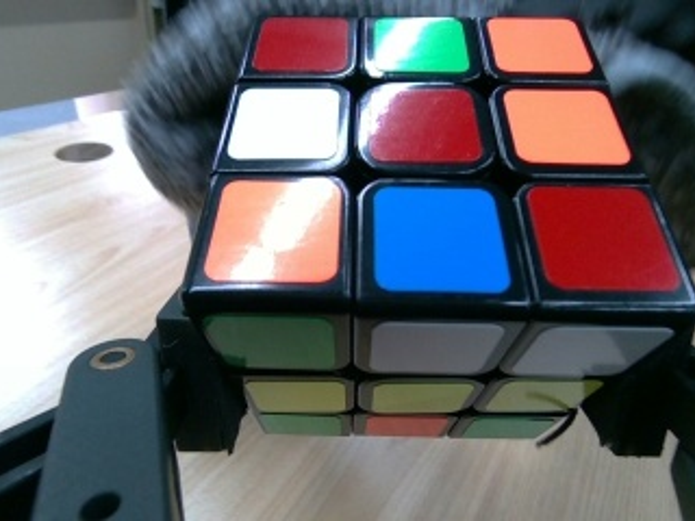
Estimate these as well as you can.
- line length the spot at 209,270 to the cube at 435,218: 32 mm
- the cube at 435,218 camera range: 67 mm
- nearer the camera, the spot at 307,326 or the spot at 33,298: the spot at 307,326
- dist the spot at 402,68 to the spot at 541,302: 47 mm
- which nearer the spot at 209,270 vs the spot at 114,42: the spot at 209,270
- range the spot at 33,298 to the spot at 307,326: 267 mm
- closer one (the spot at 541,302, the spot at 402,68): the spot at 541,302
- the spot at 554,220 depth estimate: 66 mm
